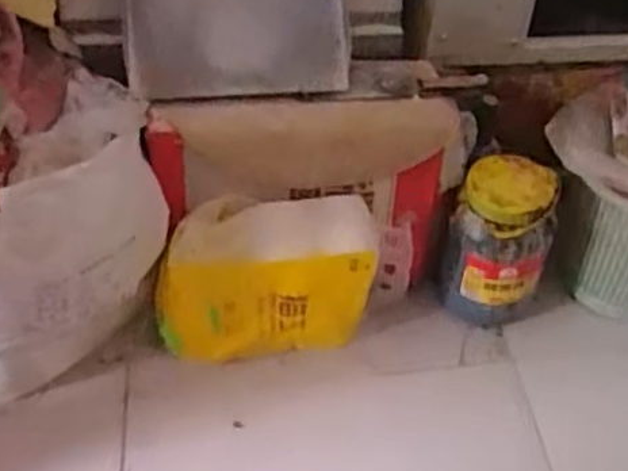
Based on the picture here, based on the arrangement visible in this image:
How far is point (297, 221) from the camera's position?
1.233m

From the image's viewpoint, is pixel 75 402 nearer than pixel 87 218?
No

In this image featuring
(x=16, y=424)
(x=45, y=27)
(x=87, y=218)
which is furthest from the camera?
(x=16, y=424)

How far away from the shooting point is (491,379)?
133.3 cm

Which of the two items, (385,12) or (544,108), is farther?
(544,108)

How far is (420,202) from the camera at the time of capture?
1.269 m

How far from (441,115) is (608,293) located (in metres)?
0.477

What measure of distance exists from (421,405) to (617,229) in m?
0.410

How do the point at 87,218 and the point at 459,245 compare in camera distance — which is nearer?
the point at 87,218

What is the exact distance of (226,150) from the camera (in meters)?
1.208

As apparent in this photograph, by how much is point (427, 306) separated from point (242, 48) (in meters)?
0.526

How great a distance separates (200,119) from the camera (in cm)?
118.9

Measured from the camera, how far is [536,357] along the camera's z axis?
4.558ft

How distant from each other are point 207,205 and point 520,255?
48.1 centimetres

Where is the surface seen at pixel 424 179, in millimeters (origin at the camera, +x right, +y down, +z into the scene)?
(166, -84, 1238)

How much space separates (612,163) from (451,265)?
30.6 centimetres

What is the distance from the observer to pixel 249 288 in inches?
47.94

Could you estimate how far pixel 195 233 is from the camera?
121.6 cm

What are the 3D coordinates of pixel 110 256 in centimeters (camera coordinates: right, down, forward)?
(-26.5, 2.7, 110.8)

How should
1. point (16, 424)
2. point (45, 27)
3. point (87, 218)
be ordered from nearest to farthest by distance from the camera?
1. point (87, 218)
2. point (45, 27)
3. point (16, 424)

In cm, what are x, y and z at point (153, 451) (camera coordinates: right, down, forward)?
(-23.5, 31.7, 125.9)

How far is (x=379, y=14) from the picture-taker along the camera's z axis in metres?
1.249

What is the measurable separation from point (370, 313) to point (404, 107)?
14.78 inches
